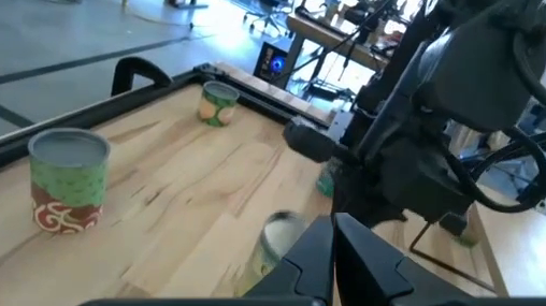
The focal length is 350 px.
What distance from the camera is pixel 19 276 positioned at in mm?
311

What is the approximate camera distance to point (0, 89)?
2.024 m

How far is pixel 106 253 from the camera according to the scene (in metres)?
0.356

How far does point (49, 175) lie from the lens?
32.4 centimetres

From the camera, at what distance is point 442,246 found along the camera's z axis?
22.19 inches

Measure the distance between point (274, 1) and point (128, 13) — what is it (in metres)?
1.686

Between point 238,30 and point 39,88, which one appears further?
point 238,30

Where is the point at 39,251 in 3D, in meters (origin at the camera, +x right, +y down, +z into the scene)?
(-0.218, 0.093, 0.337)

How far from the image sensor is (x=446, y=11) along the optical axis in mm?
247

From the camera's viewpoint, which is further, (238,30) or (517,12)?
(238,30)

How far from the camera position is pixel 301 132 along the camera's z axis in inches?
10.51

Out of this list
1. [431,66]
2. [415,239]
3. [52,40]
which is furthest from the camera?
[52,40]

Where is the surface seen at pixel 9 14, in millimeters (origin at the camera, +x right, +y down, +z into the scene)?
(-1994, -1048, 2838)

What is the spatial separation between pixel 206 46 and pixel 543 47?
12.673 feet

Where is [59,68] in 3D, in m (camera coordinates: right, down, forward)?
(-1.401, -0.557, 2.423)

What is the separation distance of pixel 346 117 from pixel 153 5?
164.45 inches

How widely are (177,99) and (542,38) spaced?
0.598 metres

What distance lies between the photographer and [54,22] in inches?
118.65

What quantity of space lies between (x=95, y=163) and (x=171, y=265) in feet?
0.417

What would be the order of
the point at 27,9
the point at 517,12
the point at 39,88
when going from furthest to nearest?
the point at 27,9
the point at 39,88
the point at 517,12

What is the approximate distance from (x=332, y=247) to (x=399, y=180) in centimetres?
18.6

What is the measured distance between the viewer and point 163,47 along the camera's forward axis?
3.345m

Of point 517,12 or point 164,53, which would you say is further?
point 164,53
